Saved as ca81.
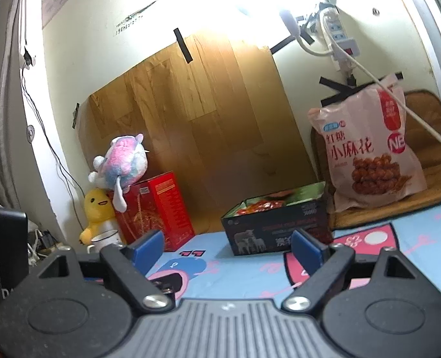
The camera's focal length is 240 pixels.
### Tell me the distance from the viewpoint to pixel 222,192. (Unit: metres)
0.647 metres.

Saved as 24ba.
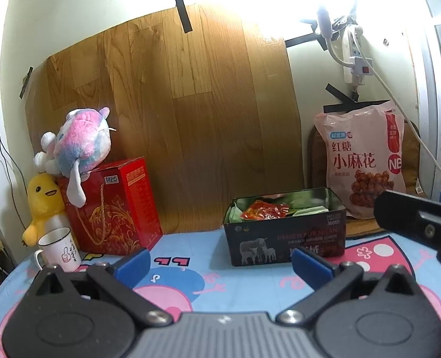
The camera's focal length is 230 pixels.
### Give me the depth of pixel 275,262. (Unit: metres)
0.352 metres.

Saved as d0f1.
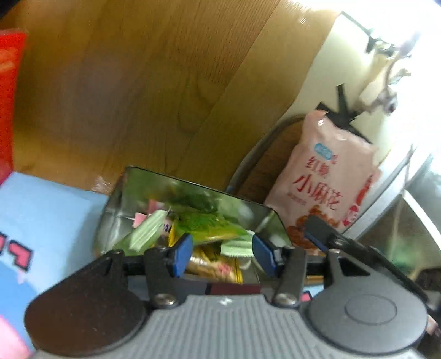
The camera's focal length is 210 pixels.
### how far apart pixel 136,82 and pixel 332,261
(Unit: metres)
0.245 metres.

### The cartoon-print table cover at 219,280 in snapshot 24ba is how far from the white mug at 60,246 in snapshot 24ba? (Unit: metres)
0.333 metres.

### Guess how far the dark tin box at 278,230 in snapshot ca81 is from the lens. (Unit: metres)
0.406 metres.

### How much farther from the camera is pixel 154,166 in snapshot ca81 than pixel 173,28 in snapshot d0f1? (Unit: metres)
0.547 metres.

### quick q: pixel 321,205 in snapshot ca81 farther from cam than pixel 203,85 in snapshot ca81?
No.

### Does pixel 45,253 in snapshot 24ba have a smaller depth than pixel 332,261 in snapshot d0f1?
No.

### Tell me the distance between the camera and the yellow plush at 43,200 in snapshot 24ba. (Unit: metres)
0.405 metres.

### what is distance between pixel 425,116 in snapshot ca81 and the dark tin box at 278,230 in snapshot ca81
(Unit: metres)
0.453 metres.

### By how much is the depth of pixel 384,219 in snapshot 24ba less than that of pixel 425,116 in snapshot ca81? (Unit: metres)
0.315 metres.

